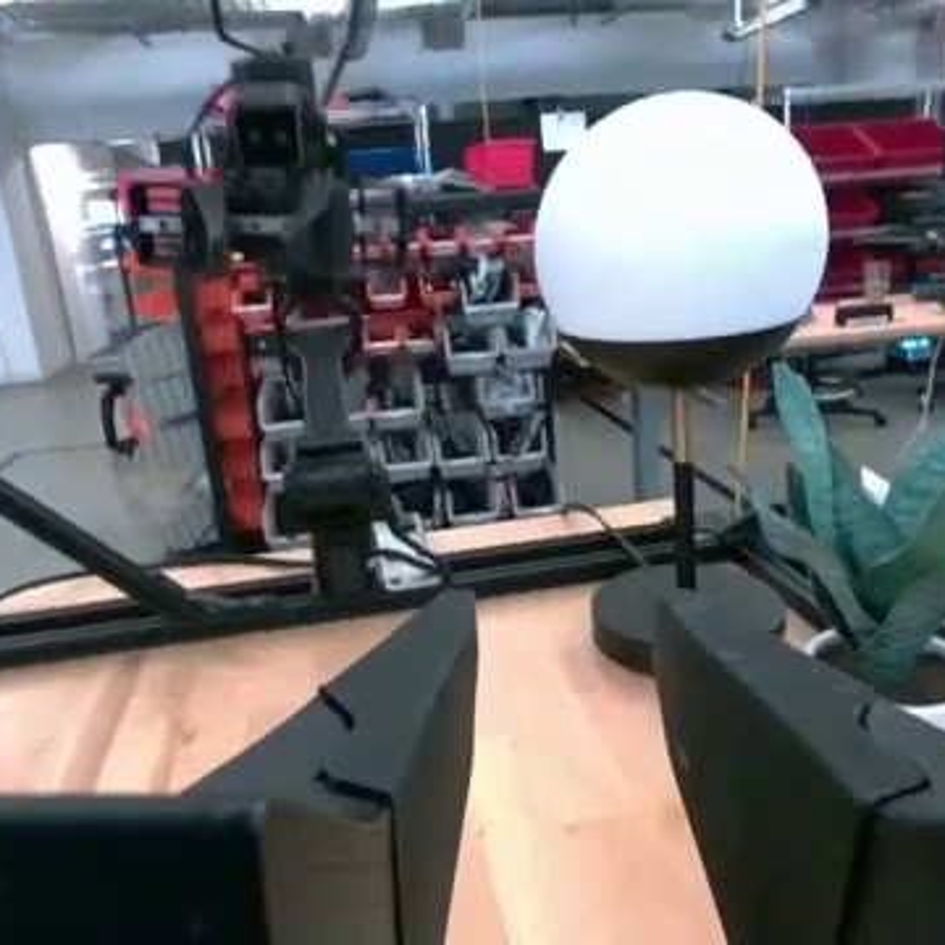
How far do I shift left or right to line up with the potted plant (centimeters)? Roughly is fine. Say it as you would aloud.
Right twenty centimetres
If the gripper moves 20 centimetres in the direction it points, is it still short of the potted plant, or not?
Yep
